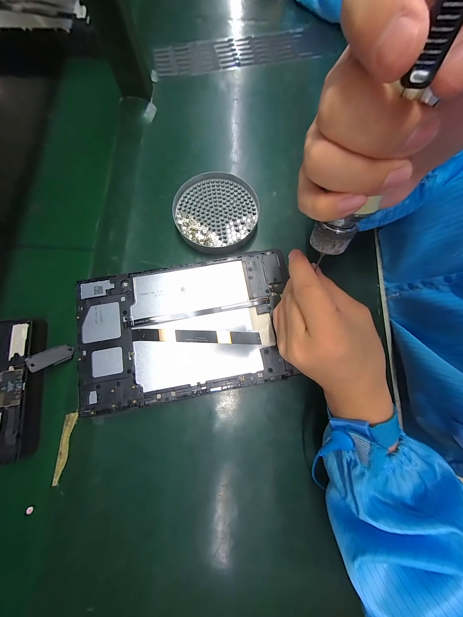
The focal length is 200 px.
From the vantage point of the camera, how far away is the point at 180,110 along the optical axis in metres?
0.330

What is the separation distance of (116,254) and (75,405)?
0.188 m

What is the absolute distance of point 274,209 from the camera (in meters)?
0.284

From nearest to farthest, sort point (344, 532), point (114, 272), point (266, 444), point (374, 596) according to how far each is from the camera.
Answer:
point (374, 596), point (344, 532), point (266, 444), point (114, 272)

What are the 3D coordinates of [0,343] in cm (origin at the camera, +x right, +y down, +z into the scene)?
(-25.8, 3.9, 22.1)

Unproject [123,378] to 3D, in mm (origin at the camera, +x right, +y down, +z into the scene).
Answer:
(-114, 74, 210)

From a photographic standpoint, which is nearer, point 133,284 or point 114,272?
point 133,284

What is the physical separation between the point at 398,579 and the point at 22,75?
0.807 metres

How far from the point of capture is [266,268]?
0.236 metres

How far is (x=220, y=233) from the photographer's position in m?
0.264

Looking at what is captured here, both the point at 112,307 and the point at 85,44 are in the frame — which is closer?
the point at 112,307

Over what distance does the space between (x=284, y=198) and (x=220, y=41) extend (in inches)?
13.61

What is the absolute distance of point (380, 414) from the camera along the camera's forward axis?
14.7 centimetres

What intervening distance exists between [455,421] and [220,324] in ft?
0.725

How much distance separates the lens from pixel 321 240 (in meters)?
0.137

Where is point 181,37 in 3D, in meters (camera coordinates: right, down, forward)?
(-0.090, -0.489, 0.357)

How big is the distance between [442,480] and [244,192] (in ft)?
1.145

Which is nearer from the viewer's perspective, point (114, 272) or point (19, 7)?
point (114, 272)

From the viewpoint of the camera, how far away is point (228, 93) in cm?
32.8

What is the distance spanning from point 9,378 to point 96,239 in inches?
7.43

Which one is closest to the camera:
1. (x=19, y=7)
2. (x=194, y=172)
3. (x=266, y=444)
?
(x=266, y=444)

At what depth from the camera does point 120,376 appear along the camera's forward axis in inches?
8.28

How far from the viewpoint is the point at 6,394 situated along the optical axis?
20.8 centimetres
